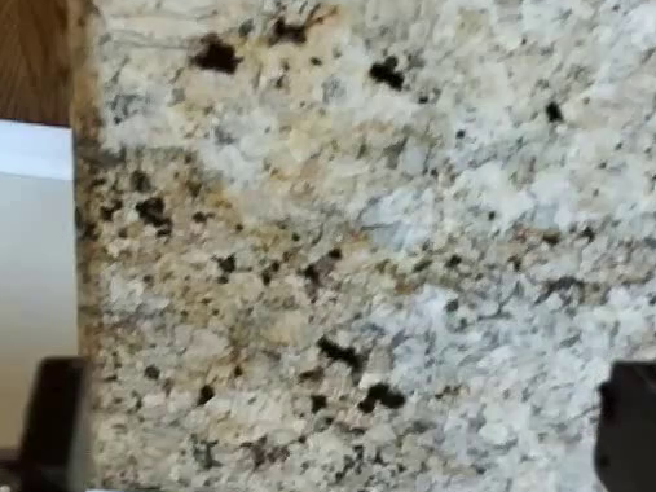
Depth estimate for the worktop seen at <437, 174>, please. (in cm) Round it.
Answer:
about 48 cm
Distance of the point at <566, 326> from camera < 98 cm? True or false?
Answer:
true
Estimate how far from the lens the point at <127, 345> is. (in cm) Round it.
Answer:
about 56 cm
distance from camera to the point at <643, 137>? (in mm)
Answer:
about 470 mm
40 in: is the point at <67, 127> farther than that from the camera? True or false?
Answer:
true
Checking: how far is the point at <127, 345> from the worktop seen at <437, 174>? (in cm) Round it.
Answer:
about 21 cm
